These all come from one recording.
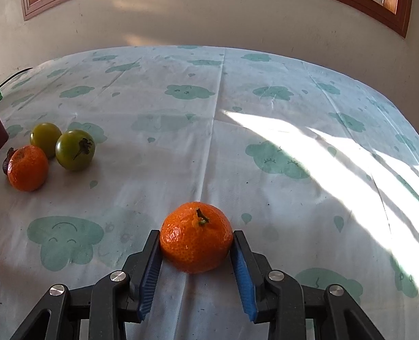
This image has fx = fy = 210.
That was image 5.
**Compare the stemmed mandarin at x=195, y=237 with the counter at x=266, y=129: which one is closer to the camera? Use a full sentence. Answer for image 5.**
Measured from the camera, the closer of the stemmed mandarin at x=195, y=237 and the counter at x=266, y=129 is the stemmed mandarin.

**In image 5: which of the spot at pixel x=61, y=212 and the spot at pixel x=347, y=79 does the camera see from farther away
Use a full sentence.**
Between the spot at pixel x=61, y=212 and the spot at pixel x=347, y=79, the greater distance from the camera belongs to the spot at pixel x=347, y=79.

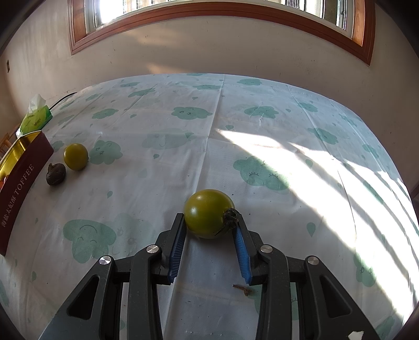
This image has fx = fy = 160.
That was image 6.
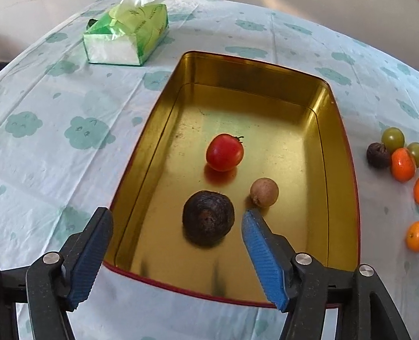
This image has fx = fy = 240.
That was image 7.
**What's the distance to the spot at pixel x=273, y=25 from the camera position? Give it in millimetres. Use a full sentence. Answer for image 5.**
The spot at pixel x=273, y=25 lies at roughly 515 mm from the camera.

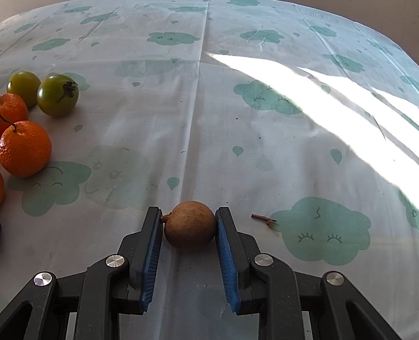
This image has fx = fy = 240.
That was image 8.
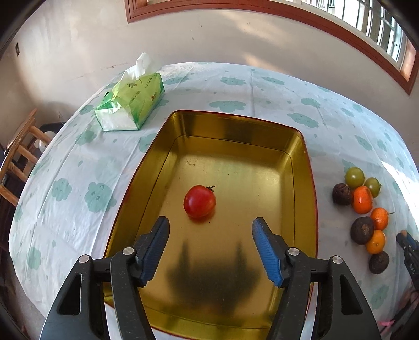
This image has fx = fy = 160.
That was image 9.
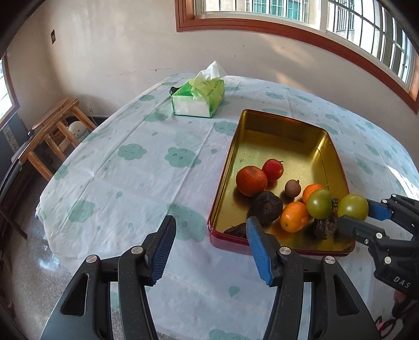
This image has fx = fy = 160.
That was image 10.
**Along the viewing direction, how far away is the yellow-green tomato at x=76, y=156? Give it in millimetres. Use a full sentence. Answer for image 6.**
The z-distance from the camera to the yellow-green tomato at x=76, y=156 is 147 mm.

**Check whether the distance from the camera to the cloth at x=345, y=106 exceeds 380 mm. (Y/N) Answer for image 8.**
N

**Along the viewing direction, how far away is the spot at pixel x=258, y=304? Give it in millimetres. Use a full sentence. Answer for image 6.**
From the lens, the spot at pixel x=258, y=304 is about 84 mm away.

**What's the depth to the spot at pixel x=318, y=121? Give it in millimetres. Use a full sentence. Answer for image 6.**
The spot at pixel x=318, y=121 lies at roughly 250 mm from the camera.

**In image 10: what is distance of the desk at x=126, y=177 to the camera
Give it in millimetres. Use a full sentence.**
The estimated depth of the desk at x=126, y=177 from the camera is 244 mm.

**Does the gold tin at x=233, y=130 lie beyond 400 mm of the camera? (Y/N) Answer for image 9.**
N

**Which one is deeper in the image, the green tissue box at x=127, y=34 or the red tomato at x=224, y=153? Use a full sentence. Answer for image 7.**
From the camera's viewpoint, the farther of the red tomato at x=224, y=153 and the green tissue box at x=127, y=34 is the green tissue box.

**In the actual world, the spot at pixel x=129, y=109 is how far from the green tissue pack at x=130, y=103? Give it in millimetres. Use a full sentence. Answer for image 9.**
The distance from the spot at pixel x=129, y=109 to the green tissue pack at x=130, y=103 is 11 mm.

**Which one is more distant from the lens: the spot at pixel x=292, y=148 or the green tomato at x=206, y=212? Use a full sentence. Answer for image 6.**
Given the spot at pixel x=292, y=148 and the green tomato at x=206, y=212, the farther one from the lens is the spot at pixel x=292, y=148.

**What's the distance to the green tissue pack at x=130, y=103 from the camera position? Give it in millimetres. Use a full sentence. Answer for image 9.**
From the lens, the green tissue pack at x=130, y=103 is about 223 mm away.

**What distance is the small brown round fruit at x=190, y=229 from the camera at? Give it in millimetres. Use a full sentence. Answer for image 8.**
Seen from the camera, the small brown round fruit at x=190, y=229 lies at a depth of 105 mm.

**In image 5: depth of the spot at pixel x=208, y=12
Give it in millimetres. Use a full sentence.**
Relative to the camera, the spot at pixel x=208, y=12 sits at a depth of 518 mm.

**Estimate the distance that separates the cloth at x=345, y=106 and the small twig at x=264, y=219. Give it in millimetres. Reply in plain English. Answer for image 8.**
Straight-line distance, the cloth at x=345, y=106 to the small twig at x=264, y=219: 151 mm.

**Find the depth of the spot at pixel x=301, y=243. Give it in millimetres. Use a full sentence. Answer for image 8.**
Relative to the camera, the spot at pixel x=301, y=243 sits at a depth of 125 mm.

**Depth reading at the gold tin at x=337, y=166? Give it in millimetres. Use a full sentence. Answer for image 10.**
The gold tin at x=337, y=166 is at a depth of 196 mm.

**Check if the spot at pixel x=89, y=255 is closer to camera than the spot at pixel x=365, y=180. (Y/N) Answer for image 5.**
Y

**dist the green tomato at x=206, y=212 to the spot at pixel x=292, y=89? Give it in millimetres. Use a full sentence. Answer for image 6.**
The direct distance between the green tomato at x=206, y=212 and the spot at pixel x=292, y=89 works out to 442 mm.

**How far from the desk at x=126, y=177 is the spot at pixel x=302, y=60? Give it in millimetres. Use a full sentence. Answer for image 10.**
In the real scene, the spot at pixel x=302, y=60 and the desk at x=126, y=177 are separated by 854 mm, point to point.

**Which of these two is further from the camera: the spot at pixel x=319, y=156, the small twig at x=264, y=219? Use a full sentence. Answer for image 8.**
Of the spot at pixel x=319, y=156 and the small twig at x=264, y=219, the one with the larger depth is the spot at pixel x=319, y=156.

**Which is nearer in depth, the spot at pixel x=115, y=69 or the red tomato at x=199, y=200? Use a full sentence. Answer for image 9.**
Checking the spot at pixel x=115, y=69 against the red tomato at x=199, y=200, the one with less depth is the red tomato at x=199, y=200.

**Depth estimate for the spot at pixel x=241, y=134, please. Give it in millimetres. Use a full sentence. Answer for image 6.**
The range from the camera to the spot at pixel x=241, y=134 is 204 mm.

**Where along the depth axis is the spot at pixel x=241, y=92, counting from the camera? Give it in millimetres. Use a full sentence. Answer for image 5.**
Measured from the camera, the spot at pixel x=241, y=92 is 270 mm away.

